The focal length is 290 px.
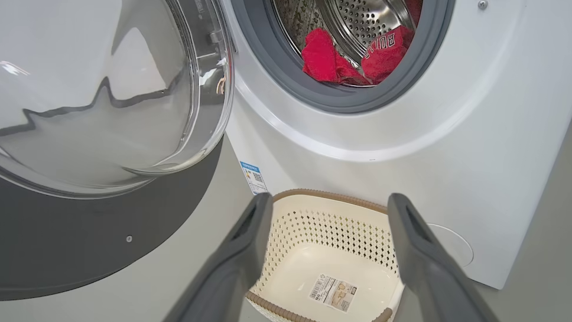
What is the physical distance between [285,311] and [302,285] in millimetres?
199

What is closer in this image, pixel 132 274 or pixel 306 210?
pixel 306 210

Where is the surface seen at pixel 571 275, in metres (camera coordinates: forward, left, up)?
(0.429, -0.504, -0.202)

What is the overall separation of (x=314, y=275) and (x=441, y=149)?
36.2cm

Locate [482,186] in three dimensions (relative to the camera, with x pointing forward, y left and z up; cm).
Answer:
(35.1, -25.9, -3.4)

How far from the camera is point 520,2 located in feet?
0.793

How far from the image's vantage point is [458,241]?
0.424 meters

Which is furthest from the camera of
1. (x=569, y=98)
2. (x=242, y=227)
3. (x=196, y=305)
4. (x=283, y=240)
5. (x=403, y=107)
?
(x=283, y=240)

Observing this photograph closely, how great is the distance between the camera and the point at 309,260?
2.004ft

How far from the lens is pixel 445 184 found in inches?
15.18

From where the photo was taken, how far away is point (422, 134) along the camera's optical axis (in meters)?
0.382

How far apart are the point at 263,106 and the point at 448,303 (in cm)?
53.8

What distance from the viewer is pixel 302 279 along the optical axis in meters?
0.576

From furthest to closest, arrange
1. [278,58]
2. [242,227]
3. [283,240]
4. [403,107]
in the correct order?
[283,240] → [278,58] → [403,107] → [242,227]

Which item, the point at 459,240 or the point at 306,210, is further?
the point at 306,210

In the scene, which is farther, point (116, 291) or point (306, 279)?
point (116, 291)

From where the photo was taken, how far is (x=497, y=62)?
0.277m

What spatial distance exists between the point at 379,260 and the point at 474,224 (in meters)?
0.205

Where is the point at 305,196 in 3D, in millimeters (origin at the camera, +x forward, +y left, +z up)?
(578, -39, -72)

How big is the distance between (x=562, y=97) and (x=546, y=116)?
23 millimetres

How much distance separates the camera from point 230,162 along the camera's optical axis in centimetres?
102.6

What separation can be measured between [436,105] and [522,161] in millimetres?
119

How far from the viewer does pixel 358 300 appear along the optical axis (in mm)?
507
